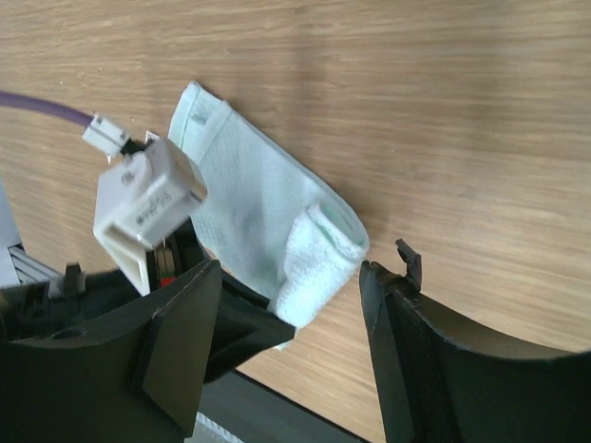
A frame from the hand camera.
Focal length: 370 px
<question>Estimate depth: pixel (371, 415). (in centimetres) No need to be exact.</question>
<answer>32</answer>
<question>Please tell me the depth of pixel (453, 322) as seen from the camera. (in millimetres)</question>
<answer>84</answer>
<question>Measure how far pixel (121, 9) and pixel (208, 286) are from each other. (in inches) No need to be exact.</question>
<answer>12</answer>
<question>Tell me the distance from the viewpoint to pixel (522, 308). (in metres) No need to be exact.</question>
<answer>0.22</answer>
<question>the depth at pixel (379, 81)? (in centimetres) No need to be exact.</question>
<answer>22</answer>
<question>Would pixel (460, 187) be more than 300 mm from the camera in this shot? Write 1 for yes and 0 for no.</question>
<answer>0</answer>
